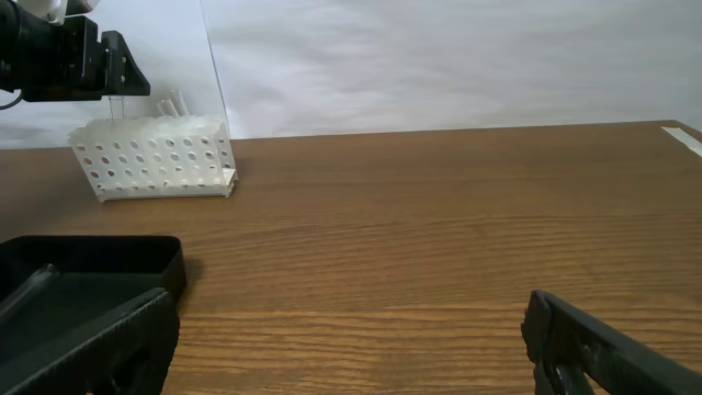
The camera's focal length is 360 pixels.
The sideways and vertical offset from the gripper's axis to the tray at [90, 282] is 0.257 m left and 0.161 m down.
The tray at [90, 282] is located 0.358 m from the end effector's fingertips.
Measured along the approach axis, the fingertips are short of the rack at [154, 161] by 0.341 m.
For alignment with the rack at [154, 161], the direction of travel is left.
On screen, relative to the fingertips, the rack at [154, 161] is higher.
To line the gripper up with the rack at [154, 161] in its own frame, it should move 0.252 m left and 0.096 m down.
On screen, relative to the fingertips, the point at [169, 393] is lower.
